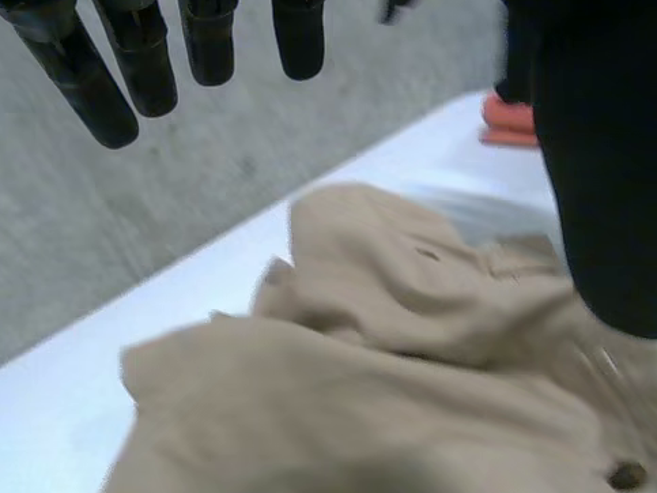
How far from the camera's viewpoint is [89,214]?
0.694 metres

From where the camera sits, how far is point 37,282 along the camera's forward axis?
67.8 centimetres

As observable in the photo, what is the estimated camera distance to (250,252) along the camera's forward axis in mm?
703

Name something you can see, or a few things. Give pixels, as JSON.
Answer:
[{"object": "tan garment", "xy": [422, 402]}]

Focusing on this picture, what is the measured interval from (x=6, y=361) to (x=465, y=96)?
836 millimetres

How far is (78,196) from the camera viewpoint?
0.682 m

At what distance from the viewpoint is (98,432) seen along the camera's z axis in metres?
0.476

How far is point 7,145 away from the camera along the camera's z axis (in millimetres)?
626

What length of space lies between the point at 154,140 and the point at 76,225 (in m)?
0.151

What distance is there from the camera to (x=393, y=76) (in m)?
0.894

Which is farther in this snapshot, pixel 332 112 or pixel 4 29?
pixel 332 112

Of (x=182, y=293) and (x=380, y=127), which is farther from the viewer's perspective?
(x=380, y=127)

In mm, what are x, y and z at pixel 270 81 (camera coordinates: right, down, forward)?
(-85, -239, 782)

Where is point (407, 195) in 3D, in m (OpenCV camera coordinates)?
(0.097, -0.063, 0.668)

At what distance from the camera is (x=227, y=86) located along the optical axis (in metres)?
0.751

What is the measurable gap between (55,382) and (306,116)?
509 millimetres

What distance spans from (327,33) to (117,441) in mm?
631

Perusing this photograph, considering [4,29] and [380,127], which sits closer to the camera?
[4,29]
